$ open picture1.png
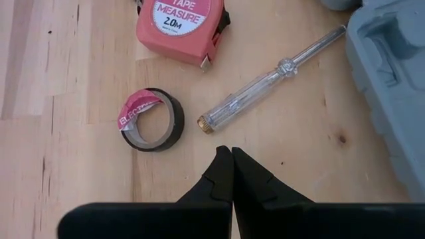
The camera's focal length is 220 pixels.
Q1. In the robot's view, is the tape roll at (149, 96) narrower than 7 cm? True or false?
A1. True

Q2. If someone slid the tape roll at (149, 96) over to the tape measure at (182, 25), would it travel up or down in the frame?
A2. Up

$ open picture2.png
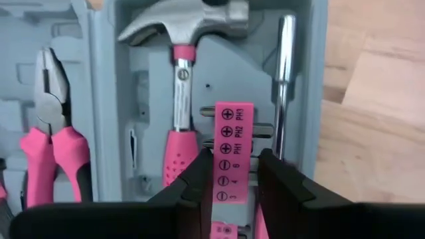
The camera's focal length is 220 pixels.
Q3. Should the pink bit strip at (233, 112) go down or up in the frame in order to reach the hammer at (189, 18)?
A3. Up

